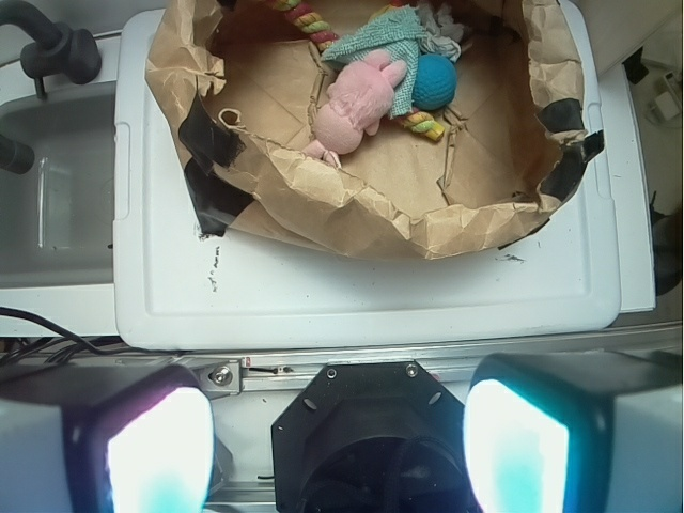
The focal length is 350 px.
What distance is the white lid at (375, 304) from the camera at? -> Roughly 27.8 cm from the viewpoint.
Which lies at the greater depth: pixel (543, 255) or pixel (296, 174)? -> Pixel (543, 255) is the farther one.
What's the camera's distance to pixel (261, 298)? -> It's 28.0 cm away.
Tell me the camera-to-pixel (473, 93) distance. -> Its depth is about 27.3 cm.
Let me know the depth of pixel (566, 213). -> About 28.1 cm.
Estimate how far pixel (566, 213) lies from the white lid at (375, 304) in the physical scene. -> Looks like 17.6 cm.
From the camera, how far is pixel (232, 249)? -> It's roughly 28.3 cm from the lens.
